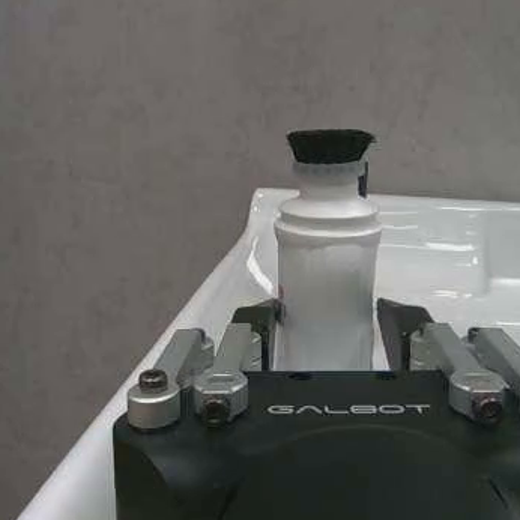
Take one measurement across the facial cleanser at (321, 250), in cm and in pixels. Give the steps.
True size ≈ 3.5 cm
Endpoints: (278, 250), (377, 250)
Size in the image = 377 - 278 = 99 px
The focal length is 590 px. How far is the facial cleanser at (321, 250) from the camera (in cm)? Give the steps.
Depth = focal length × true size / size in the image = 590 × 3.5 / 99 = 20.9 cm
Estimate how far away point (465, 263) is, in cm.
52.3
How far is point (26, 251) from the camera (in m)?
0.635
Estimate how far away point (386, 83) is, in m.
0.566
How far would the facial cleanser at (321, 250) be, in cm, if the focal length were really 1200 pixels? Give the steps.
Depth = focal length × true size / size in the image = 1200 × 3.5 / 99 = 42.4 cm
